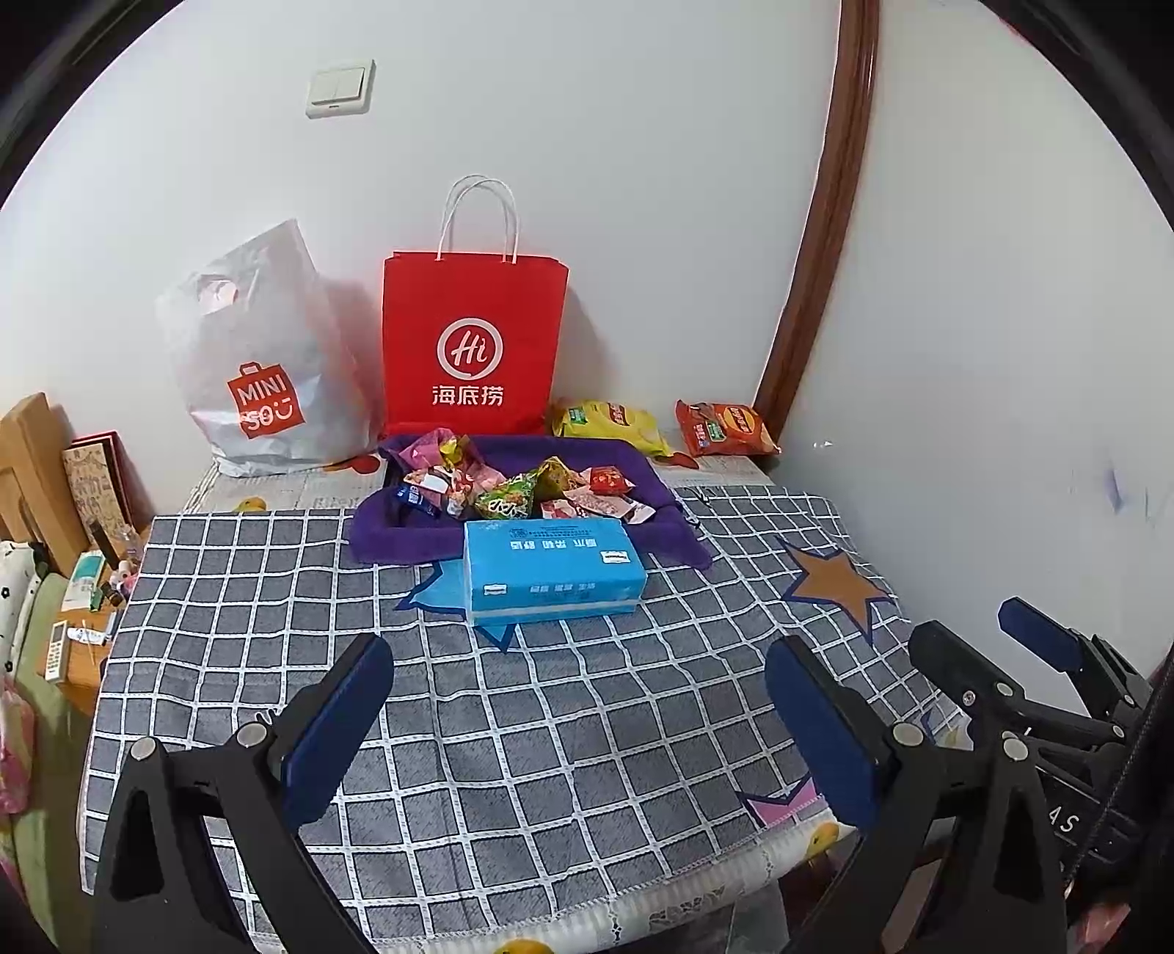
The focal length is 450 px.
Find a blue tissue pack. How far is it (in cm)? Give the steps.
Location: (527, 571)
Edge pixels: (465, 572), (643, 567)
Apparent size = sqrt((643 - 465)^2 + (572 - 567)^2) = 178 px
Real size: about 15.7 cm
Depth = focal length * real size / apparent size = 450 * 15.7 / 178 = 39.7 cm
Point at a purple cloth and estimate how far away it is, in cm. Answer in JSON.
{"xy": [389, 531], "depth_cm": 41.2}
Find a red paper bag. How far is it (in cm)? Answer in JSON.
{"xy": [470, 326], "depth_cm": 52.4}
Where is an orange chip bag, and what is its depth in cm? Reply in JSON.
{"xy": [711, 428], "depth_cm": 75.9}
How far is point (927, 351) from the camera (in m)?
0.49
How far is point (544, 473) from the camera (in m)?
0.52
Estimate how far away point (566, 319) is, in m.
0.66
